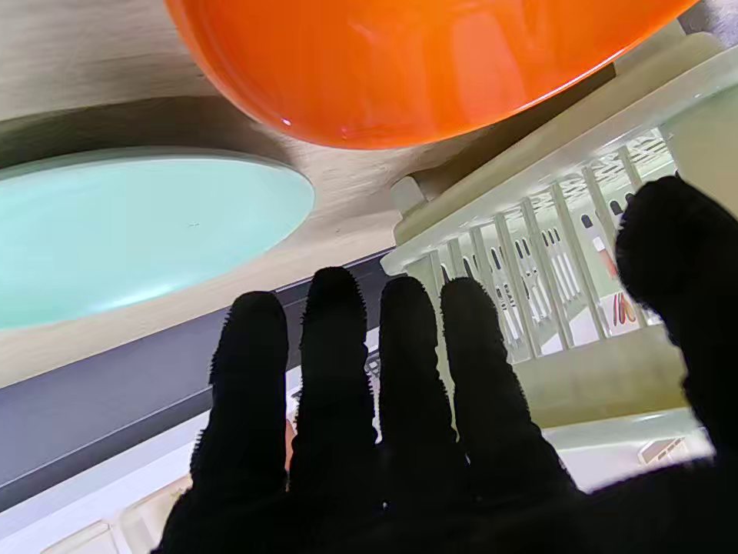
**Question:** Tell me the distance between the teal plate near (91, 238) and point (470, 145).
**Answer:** 24.5 cm.

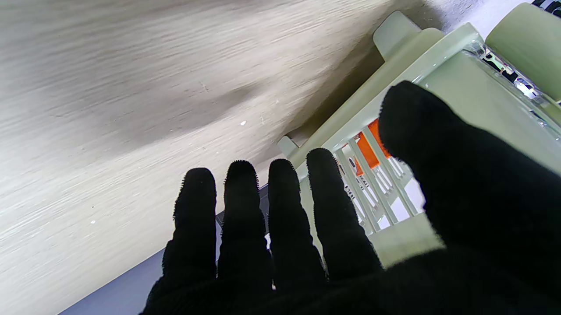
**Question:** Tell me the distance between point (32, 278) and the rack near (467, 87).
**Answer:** 42.3 cm.

